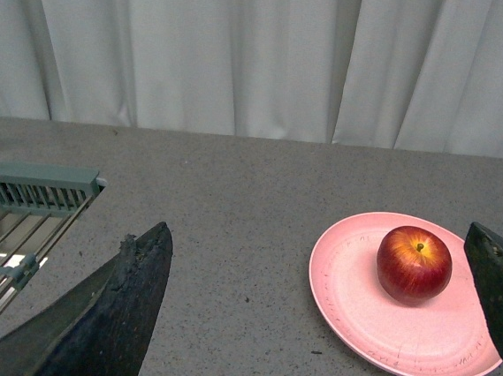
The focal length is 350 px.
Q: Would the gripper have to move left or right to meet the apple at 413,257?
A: right
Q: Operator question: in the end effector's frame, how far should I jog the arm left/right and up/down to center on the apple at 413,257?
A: 13.0 centimetres right, 20.2 centimetres down
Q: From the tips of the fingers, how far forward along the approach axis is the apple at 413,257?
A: 19.9 centimetres
